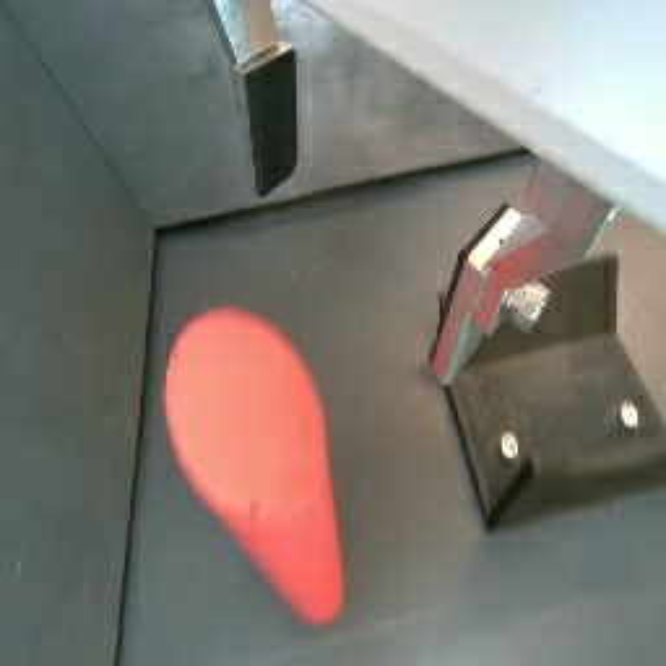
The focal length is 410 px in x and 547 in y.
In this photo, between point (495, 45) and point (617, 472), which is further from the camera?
point (617, 472)

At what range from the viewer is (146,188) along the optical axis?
0.34 m

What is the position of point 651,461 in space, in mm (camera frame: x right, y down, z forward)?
(154, 44, 190)

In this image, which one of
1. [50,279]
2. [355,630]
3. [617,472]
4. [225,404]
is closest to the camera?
[225,404]

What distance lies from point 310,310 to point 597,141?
0.25 m

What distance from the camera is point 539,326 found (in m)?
0.27

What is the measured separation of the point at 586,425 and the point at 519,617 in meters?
0.10

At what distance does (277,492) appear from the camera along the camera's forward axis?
0.317 feet

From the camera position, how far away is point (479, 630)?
21.1cm

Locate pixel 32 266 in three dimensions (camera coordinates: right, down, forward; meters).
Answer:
(-0.185, -0.033, 0.255)

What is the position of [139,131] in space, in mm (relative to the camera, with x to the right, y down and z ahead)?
(-153, -126, 333)

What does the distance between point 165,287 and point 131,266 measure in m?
0.03

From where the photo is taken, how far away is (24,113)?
0.29m

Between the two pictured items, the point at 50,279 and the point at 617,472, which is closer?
the point at 617,472

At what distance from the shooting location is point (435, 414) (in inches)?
10.40

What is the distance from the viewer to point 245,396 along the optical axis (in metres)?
0.11

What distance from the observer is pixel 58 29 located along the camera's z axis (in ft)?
1.04

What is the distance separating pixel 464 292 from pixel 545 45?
64mm

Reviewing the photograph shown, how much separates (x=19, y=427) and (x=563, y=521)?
0.30 m

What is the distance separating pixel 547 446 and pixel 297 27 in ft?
0.96

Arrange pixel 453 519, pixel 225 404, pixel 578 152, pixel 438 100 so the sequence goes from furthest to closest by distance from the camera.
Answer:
pixel 438 100
pixel 453 519
pixel 225 404
pixel 578 152

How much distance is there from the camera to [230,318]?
11.9cm

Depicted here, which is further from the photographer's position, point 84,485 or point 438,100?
point 438,100
